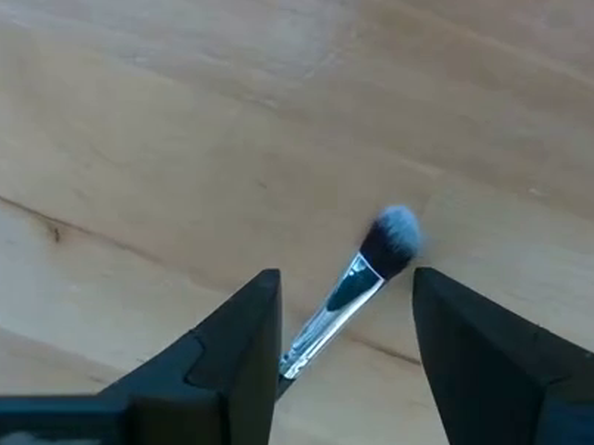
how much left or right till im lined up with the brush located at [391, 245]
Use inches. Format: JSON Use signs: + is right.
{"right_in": 0.3}
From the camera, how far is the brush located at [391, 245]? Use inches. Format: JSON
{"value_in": 4.3}
